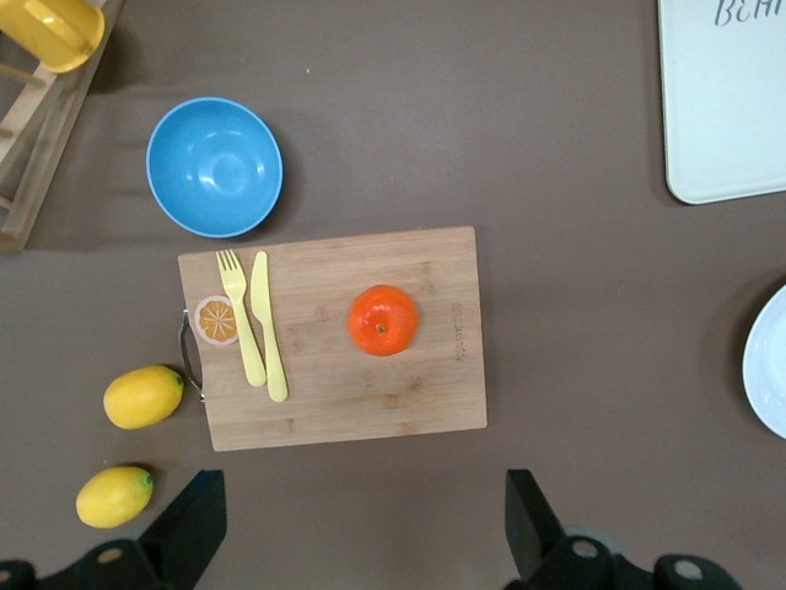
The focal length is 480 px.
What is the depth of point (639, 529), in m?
0.601
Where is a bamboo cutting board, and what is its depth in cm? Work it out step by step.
Location: (350, 393)
Opposite edges: (199, 352), (480, 326)
Span in pixels = sqrt((480 - 199)^2 + (352 - 326)^2) = 282 px
Real span: about 32.2 cm
Distance from the camera = focal length * real span / span in pixels = 480 * 32.2 / 282 = 54.8 cm
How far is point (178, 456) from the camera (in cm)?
58.2
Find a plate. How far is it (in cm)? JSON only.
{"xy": [765, 349], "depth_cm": 54.4}
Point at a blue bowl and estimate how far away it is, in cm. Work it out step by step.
Location: (214, 156)
Opposite edges: (214, 97), (214, 237)
Span in pixels = 237 - 97 = 140 px
Real span: about 13.7 cm
Distance from the camera = focal length * real span / span in pixels = 480 * 13.7 / 140 = 47.0 cm
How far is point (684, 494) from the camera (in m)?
0.593
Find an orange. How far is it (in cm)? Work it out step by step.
Location: (383, 318)
Opposite edges: (371, 354), (394, 287)
Span in pixels = sqrt((394 - 371)^2 + (354 - 287)^2) = 71 px
Real span: about 7.4 cm
Distance from the camera = focal length * real span / span in pixels = 480 * 7.4 / 71 = 50.0 cm
